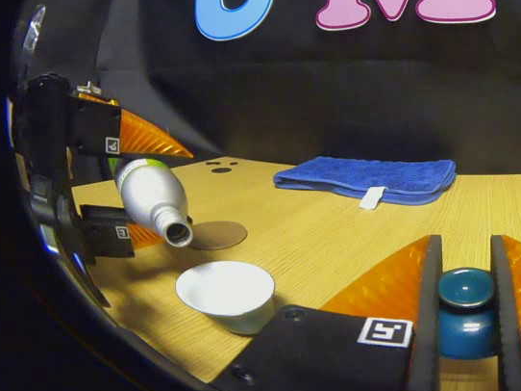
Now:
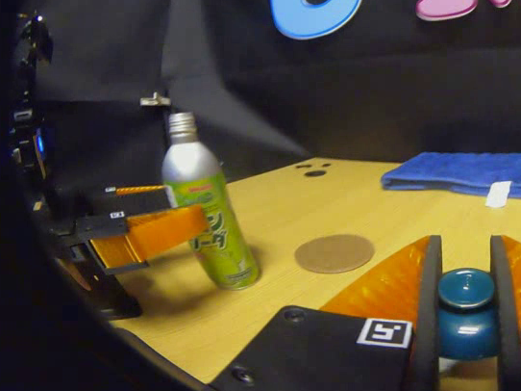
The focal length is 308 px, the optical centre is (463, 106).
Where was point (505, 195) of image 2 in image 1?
[377, 199]
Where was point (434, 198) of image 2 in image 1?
[316, 198]
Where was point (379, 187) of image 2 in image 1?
[272, 185]
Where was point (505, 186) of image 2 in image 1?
[379, 191]
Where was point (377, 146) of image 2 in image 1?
[279, 148]
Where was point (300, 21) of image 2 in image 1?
[216, 23]
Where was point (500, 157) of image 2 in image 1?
[388, 164]
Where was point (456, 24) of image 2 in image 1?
[351, 35]
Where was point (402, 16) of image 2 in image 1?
[305, 25]
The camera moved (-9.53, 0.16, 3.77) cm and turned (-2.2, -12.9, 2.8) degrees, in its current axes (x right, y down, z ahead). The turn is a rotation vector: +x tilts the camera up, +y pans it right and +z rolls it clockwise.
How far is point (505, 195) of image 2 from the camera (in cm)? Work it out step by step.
Same point in image 1: (377, 199)
Lens distortion: too large to triangulate
Estimated depth ≈ 49.5 cm
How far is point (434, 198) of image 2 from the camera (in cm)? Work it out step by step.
Same point in image 1: (316, 198)
Lens distortion: too large to triangulate
Estimated depth ≈ 52.8 cm
